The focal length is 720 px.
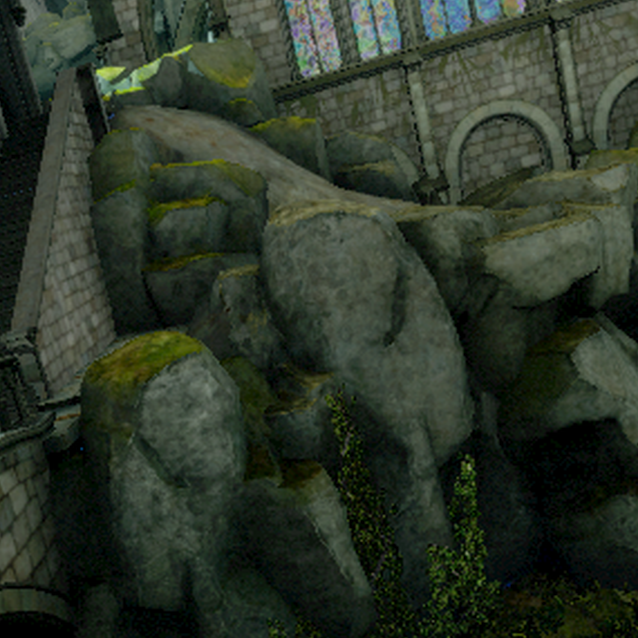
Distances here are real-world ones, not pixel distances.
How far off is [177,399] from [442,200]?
60.5ft

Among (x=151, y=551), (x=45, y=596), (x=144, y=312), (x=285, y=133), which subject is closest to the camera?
(x=45, y=596)

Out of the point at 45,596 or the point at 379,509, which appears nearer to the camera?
the point at 45,596

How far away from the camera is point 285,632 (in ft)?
38.5

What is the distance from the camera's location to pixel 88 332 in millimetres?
15582

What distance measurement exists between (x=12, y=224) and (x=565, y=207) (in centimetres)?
1218

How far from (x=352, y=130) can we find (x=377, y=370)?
16009 mm

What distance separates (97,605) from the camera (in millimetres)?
10460

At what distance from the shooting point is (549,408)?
14.0m

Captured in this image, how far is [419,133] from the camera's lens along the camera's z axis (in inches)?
1067

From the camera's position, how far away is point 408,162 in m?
27.5

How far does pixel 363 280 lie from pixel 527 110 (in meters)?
16.7

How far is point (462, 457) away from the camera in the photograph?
1392cm

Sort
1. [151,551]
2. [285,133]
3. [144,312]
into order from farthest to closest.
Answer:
[285,133]
[144,312]
[151,551]

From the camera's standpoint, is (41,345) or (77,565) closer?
(77,565)

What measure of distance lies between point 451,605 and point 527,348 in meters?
5.09

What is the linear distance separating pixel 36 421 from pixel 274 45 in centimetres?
2009

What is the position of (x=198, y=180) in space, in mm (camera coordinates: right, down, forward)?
(-3282, -3659, 18747)

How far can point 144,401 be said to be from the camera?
10692 millimetres

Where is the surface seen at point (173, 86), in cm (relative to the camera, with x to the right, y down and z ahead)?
(-474, -742, 2257)

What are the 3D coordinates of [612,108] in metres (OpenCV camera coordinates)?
(9.72, -7.23, 27.52)

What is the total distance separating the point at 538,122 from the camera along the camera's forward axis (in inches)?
1079

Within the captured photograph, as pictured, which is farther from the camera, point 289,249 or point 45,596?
point 289,249
